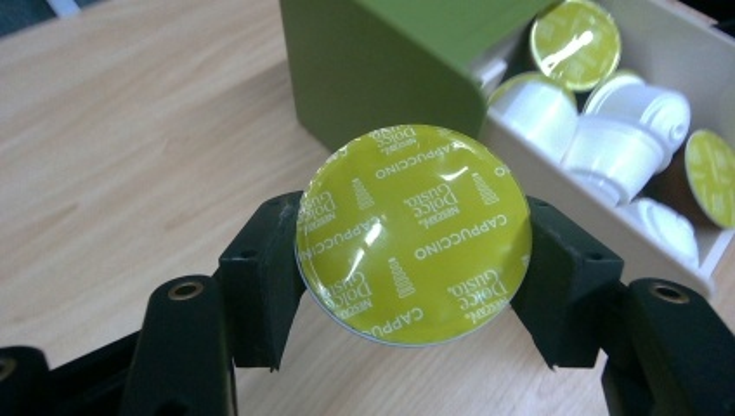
camera range to the yellow-lidded coffee capsule @ (415, 222) (centimeters): 8
the yellow-lidded coffee capsule @ (415, 222) aperture needed (centimeters): 5
